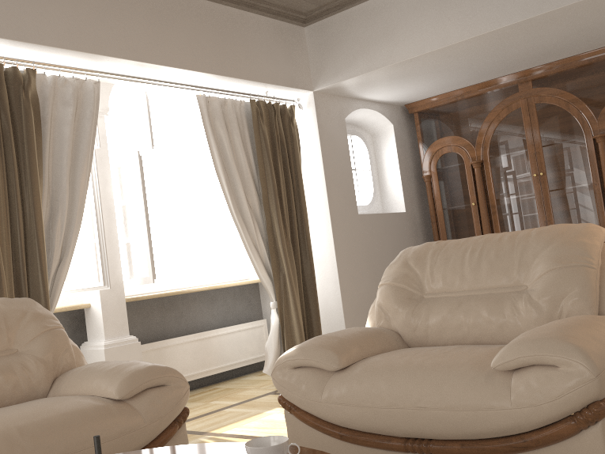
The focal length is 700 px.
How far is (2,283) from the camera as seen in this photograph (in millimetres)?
3613

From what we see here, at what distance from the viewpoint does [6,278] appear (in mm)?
3707

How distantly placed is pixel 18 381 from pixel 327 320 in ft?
11.0

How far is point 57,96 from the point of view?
165 inches

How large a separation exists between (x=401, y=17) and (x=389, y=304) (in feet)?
9.63

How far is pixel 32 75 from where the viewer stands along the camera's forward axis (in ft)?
13.0

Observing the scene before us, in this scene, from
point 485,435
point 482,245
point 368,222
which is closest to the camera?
point 485,435

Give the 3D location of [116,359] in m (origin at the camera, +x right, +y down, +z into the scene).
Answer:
(-1.23, 0.88, 4.60)

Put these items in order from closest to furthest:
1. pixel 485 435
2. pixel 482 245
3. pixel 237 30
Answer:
1. pixel 485 435
2. pixel 482 245
3. pixel 237 30

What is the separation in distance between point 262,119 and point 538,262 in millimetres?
3086

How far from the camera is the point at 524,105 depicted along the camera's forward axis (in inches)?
245

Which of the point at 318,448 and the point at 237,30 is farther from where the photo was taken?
the point at 237,30

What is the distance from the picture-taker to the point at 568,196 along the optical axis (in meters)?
6.04

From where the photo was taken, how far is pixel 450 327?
2.94 meters

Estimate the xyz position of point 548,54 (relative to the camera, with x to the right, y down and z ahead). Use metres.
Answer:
(1.99, -1.40, 5.75)

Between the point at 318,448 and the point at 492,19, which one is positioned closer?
the point at 318,448

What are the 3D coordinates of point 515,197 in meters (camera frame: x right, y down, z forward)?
(1.89, -0.26, 6.33)

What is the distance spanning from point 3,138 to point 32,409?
1873 millimetres

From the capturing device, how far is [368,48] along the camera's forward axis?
5.52m

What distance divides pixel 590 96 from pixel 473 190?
4.19 ft

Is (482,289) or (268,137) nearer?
(482,289)

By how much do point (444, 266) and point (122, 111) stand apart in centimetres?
340

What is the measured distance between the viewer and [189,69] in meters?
4.80
